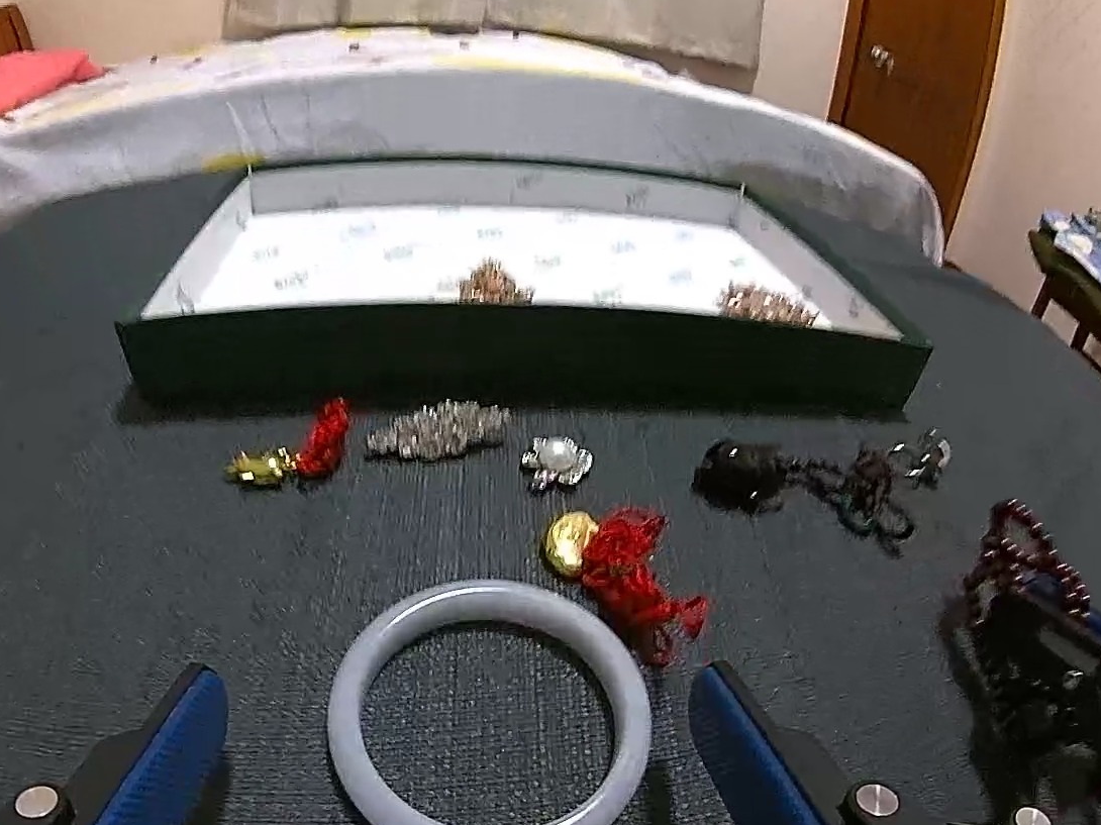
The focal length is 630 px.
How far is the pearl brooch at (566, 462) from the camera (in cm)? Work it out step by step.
Actual span ≈ 2.3 cm
Endpoints: (520, 465), (593, 461)
Span in pixels = √((593 − 520)² + (465 − 461)²) = 73 px
Distance = focal length × actual span / span in pixels = 630 × 2.3 / 73 = 19.8 cm
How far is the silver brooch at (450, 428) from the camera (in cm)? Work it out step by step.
Actual span ≈ 4.5 cm
Endpoints: (366, 443), (509, 419)
Span in pixels = √((509 − 366)² + (443 − 419)²) = 145 px
Distance = focal length × actual span / span in pixels = 630 × 4.5 / 145 = 19.6 cm
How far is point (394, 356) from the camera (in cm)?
20.3
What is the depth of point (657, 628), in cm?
14.5
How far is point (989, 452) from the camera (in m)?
0.217
